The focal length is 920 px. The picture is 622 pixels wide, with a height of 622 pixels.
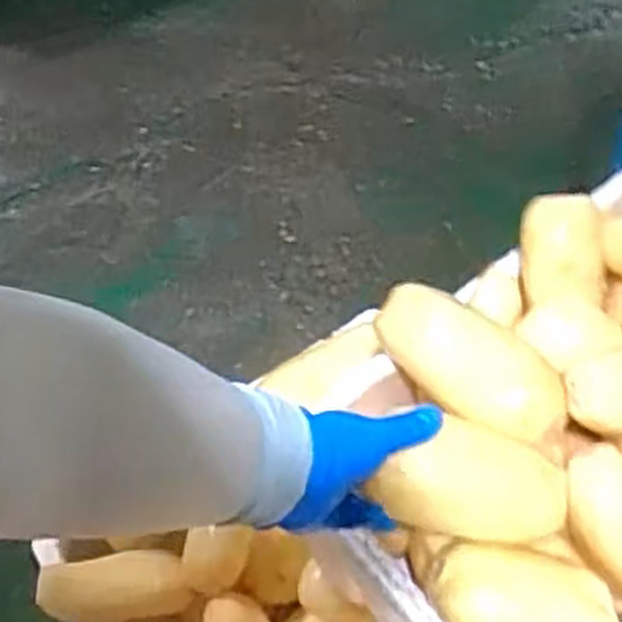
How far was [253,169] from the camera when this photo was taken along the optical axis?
1764 mm

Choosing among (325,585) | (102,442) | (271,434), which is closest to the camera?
(102,442)

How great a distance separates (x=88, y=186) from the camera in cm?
178.7

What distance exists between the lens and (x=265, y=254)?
5.620 ft

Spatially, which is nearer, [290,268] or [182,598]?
[182,598]

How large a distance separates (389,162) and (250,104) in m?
0.324

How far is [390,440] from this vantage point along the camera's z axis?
611 millimetres

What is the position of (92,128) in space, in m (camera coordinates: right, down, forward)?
(-0.444, -0.371, 1.858)

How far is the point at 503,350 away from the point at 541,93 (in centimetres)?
136.7

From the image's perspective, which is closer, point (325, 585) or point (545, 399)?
point (545, 399)

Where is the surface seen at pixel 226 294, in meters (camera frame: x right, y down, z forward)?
(-0.149, -0.032, 1.642)

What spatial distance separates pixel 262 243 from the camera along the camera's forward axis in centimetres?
172.2

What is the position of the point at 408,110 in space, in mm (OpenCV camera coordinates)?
(195, -399, 1807)

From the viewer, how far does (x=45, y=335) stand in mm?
385

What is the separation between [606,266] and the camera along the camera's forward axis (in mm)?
837

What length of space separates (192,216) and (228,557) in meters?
0.937

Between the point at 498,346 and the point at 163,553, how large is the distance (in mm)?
441

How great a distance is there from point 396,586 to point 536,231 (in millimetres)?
314

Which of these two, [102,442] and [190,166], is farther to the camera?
[190,166]

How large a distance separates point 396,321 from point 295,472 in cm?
23.7

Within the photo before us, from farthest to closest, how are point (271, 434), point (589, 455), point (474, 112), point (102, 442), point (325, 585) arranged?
point (474, 112) > point (325, 585) > point (589, 455) > point (271, 434) > point (102, 442)

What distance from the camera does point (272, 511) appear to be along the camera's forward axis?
53.0cm

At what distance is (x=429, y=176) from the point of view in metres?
1.740
